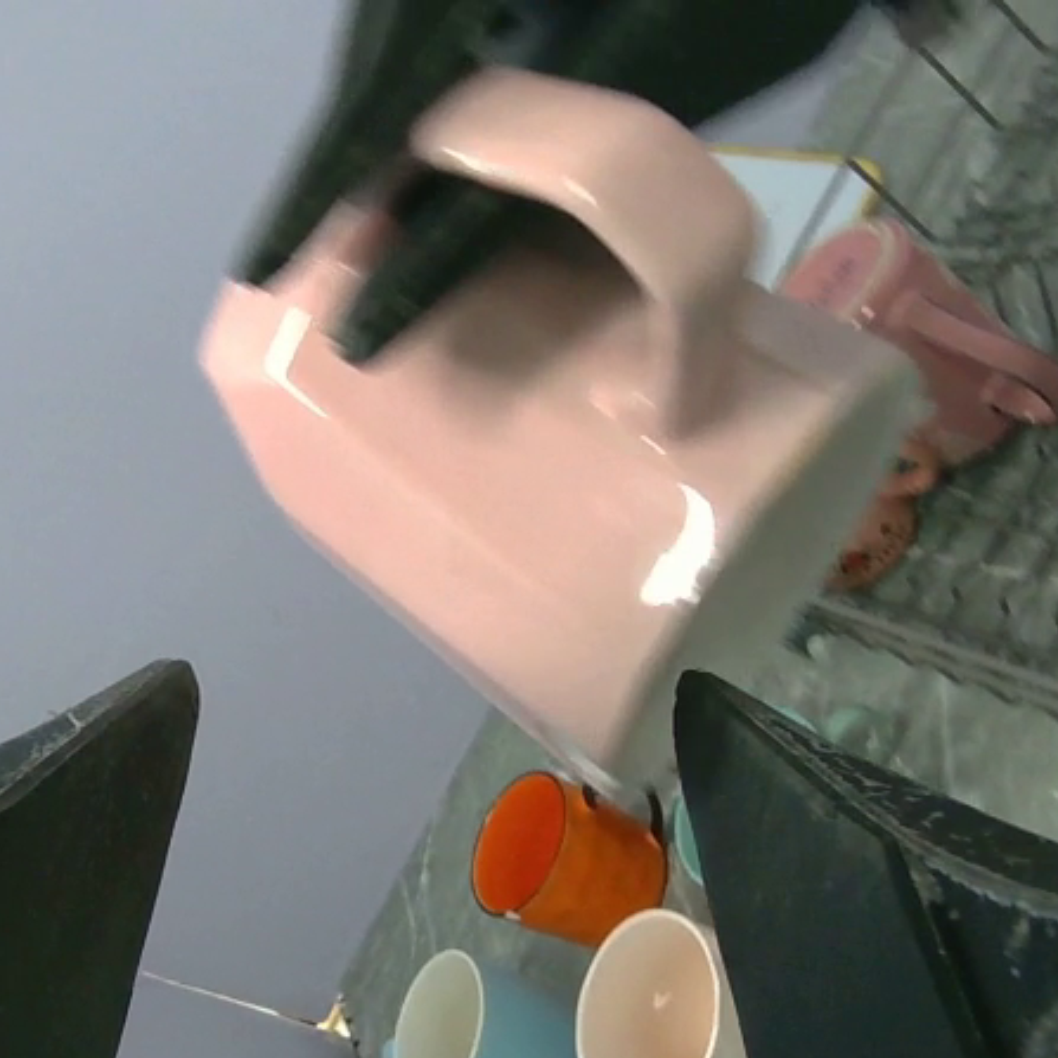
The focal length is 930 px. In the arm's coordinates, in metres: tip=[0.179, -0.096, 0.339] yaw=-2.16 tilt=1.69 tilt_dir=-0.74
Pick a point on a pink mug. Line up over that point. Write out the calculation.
Pink mug: pixel (874, 278)
Spot straight below the gripper: right of the picture
Offset right in the picture ≈ 0.074 m (measured parallel to the ground, though from here the point appears left of the landing spot)
Offset up in the picture ≈ 0.331 m
Picture right, in the arm's axes = (cos(yaw), sin(yaw)) = (cos(-2.16), sin(-2.16)) = (-0.556, -0.831)
Picture up, in the arm's axes = (-sin(yaw), cos(yaw)) = (0.831, -0.556)
Move = offset right × picture right + offset up × picture up = 0.074 × (-0.556, -0.831) + 0.331 × (0.831, -0.556) = (0.234, -0.246) m
Goal = tip + move = (0.179, -0.096) + (0.234, -0.246) = (0.413, -0.342) m
Distance to move = √(0.234² + (-0.246)²) = 0.340 m
Already lined up (within 0.02 m)? 0.340 ≥ 0.02, so no
